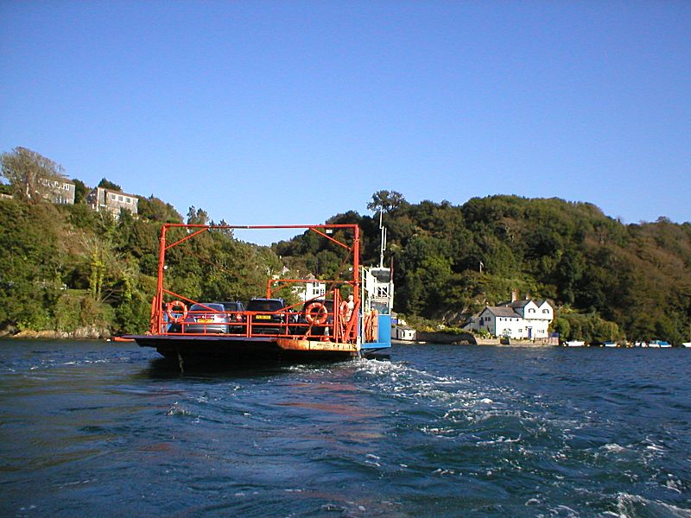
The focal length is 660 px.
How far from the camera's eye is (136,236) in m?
68.1

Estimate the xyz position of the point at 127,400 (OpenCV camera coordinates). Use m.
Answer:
(-3.87, 2.51, 11.76)

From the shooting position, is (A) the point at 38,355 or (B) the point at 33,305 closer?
(A) the point at 38,355

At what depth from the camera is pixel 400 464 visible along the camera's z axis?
734cm

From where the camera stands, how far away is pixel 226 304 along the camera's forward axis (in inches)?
1038

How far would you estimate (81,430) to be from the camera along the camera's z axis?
8617 mm

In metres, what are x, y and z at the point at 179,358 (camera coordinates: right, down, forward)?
(-4.87, 2.92, 19.42)

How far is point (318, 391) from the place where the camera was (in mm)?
13992

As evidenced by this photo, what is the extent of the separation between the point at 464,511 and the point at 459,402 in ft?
23.1

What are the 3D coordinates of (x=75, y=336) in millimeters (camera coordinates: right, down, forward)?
(-20837, 5968, 51156)

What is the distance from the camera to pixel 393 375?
18.6 metres

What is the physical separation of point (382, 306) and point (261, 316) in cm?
2143

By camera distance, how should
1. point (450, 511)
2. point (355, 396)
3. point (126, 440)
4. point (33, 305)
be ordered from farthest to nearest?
point (33, 305), point (355, 396), point (126, 440), point (450, 511)

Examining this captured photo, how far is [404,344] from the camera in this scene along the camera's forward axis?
249 feet

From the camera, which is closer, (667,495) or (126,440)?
(667,495)

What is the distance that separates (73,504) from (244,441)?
116 inches

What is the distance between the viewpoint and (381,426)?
9781mm

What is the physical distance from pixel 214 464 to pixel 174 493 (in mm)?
1077

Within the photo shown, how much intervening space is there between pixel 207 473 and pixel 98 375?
35.7 feet

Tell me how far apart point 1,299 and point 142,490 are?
4953 cm

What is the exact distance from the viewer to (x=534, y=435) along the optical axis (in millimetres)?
9445

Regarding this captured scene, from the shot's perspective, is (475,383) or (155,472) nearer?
(155,472)

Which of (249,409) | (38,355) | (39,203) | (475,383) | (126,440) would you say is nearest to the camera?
(126,440)
